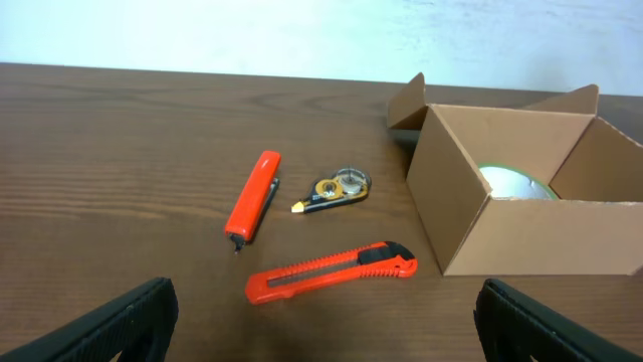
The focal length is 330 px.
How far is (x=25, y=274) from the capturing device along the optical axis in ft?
0.83

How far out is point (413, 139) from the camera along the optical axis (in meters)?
0.47

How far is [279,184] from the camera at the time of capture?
362 mm

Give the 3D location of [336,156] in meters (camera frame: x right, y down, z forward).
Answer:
(0.015, -0.032, 0.414)

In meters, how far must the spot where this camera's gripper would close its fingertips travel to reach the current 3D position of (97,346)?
0.05

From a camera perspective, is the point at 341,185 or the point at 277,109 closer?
the point at 341,185

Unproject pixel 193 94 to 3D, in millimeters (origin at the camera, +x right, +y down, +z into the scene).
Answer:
(-204, -137, 507)

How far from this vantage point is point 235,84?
54.6 centimetres

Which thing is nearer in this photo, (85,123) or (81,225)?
(81,225)

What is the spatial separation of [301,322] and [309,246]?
72 millimetres

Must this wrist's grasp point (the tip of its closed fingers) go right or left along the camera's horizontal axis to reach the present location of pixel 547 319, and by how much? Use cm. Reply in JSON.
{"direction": "right", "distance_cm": 4.8}

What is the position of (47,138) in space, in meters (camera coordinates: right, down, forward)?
(-0.331, -0.052, 0.386)

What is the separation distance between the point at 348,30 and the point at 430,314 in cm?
46.3

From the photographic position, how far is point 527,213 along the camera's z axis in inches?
9.14

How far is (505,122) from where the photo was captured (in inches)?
13.54

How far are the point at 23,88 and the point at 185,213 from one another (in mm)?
379

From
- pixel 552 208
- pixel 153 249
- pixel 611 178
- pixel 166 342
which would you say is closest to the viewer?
pixel 166 342

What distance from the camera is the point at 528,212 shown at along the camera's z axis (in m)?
0.23

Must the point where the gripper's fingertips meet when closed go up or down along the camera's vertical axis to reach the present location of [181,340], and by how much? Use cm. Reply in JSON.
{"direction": "down", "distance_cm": 7.7}

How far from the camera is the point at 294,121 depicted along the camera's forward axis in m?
0.47

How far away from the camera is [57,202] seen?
31.0 cm

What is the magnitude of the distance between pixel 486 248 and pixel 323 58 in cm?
43.5

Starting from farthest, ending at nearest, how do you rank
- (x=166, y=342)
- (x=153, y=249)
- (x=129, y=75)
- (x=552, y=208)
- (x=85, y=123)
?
(x=129, y=75), (x=85, y=123), (x=153, y=249), (x=552, y=208), (x=166, y=342)

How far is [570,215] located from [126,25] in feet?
2.07

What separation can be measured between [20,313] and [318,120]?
374 millimetres

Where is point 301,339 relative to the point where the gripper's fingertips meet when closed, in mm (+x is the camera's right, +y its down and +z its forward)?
(-15, 80, 140)

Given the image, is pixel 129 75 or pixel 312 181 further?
pixel 129 75
